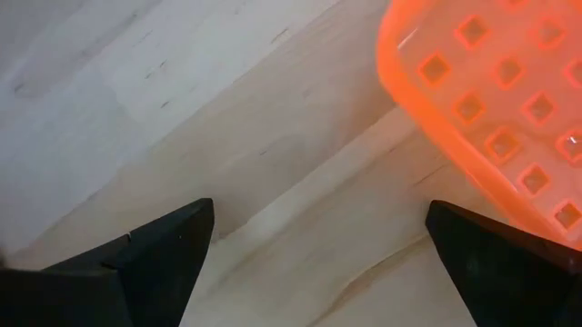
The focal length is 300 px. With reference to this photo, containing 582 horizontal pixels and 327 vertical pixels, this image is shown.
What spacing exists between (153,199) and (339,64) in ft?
0.295

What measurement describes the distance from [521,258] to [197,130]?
109mm

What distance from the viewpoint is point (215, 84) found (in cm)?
11.6

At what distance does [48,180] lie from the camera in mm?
119

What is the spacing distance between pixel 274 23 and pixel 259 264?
9.4cm

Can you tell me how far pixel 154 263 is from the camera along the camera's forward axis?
2.80 inches

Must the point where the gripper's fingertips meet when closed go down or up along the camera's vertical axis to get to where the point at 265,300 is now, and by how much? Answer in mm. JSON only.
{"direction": "down", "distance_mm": 32}

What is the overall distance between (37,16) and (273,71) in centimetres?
10.2

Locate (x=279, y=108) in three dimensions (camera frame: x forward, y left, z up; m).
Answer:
(0.114, 0.005, 0.022)

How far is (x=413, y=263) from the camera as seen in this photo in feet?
0.357

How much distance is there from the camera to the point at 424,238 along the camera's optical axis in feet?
0.357

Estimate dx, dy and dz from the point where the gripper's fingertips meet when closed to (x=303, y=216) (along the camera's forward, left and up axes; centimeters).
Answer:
(0.2, 0.6, 0.0)

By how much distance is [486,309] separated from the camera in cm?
7.9

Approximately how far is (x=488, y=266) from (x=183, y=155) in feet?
0.352

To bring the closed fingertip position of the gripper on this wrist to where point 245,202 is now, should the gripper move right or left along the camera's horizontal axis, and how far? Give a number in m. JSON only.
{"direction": "left", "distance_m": 0.029}

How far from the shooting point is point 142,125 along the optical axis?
0.384 feet

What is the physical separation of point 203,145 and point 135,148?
1.09 inches

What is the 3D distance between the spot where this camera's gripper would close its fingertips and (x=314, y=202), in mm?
6

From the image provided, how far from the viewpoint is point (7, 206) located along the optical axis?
0.392ft

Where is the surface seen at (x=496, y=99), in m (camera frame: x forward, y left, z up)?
(0.108, -0.075, 0.025)

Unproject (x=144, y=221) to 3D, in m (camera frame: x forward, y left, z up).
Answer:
(0.116, 0.059, -0.022)

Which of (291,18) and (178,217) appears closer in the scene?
(178,217)

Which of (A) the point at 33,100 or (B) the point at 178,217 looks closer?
(B) the point at 178,217

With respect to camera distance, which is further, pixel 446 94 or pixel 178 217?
pixel 446 94

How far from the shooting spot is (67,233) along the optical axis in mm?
118
